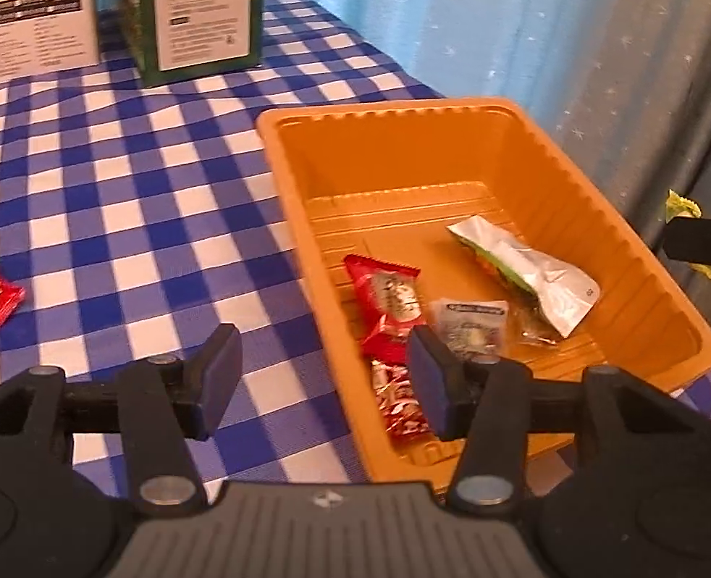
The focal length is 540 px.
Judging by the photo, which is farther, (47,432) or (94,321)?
(94,321)

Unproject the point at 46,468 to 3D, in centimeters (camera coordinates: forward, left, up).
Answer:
(6.1, 4.0, -2.6)

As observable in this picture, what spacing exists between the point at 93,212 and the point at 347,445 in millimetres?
242

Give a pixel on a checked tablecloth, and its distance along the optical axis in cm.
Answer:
(66, 195), 36.0 cm

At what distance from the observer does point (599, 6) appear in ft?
3.00

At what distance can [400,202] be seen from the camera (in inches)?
16.04

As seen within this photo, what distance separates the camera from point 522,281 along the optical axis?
33.5 centimetres

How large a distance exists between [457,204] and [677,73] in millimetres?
889

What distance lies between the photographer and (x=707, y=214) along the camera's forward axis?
1058mm

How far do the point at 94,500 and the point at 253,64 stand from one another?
0.53 m

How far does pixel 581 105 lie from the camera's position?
1.11 metres

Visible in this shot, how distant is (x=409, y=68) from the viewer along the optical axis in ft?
3.00

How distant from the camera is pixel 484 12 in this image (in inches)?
32.54

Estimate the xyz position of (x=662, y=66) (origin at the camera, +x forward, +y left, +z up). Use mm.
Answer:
(955, -672, 448)

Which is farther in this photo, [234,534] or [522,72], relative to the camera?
[522,72]

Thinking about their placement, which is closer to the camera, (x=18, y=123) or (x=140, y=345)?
(x=140, y=345)

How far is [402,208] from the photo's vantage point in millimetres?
405

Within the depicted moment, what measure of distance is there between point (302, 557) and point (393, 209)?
0.36 metres
